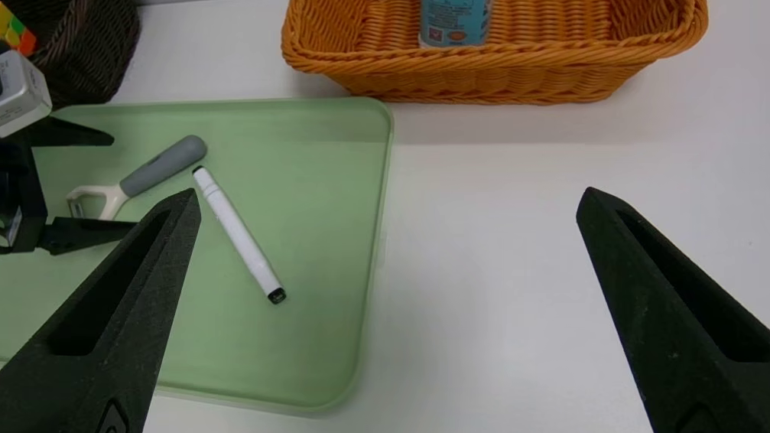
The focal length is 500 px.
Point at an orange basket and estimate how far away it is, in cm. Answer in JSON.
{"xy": [600, 7], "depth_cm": 43.7}
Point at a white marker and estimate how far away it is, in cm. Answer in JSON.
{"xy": [222, 208], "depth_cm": 41.7}
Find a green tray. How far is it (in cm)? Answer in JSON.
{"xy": [297, 151], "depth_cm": 44.8}
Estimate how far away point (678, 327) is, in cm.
7.9
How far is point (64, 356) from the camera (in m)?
0.07
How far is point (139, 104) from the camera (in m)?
0.51
